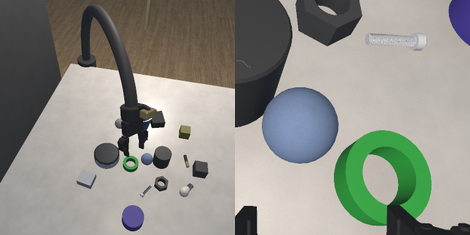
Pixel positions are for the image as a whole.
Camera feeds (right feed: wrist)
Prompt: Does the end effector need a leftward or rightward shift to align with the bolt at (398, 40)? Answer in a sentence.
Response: To line up with the bolt at (398, 40), the gripper must shift right.

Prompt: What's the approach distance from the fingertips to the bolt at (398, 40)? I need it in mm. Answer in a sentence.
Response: Projected onto the approach axis, the distance from the fingertips to the bolt at (398, 40) comes to 70mm.

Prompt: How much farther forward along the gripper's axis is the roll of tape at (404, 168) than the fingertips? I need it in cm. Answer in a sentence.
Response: Along the gripper's pointing direction, the roll of tape at (404, 168) lies ahead of the fingertips by 2.9cm.

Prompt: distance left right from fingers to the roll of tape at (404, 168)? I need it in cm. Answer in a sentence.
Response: The lateral offset of the roll of tape at (404, 168) from the gripper fingertips is 5.0cm right.

